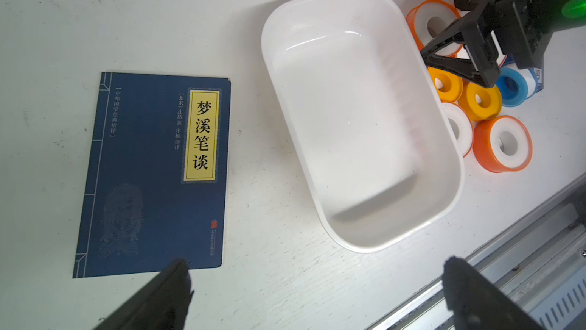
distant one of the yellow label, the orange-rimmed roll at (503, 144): The orange-rimmed roll.
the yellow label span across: 1.2in.
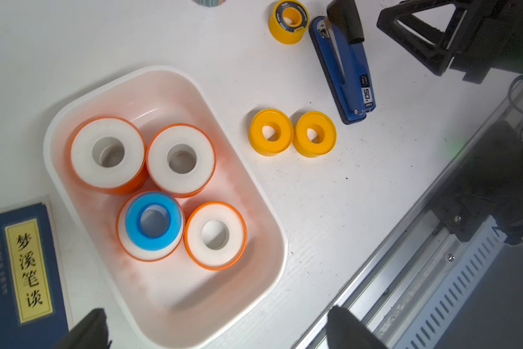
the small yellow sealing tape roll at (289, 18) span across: 2.1in.
